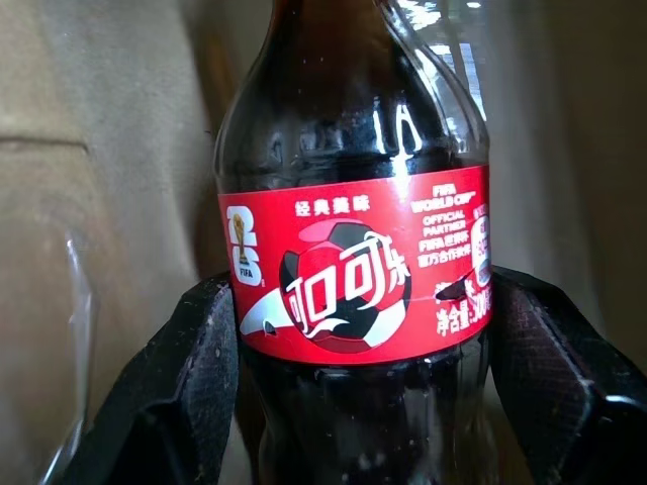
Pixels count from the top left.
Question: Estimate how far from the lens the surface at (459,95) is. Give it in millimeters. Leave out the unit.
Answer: 79

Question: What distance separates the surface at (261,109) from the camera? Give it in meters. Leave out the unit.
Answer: 0.078

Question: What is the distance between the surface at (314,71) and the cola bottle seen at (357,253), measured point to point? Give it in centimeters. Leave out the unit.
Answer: 3.5

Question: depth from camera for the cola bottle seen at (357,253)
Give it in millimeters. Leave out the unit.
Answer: 68

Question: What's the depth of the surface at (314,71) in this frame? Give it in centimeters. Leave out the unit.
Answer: 7.4

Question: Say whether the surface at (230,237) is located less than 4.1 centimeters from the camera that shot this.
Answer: no

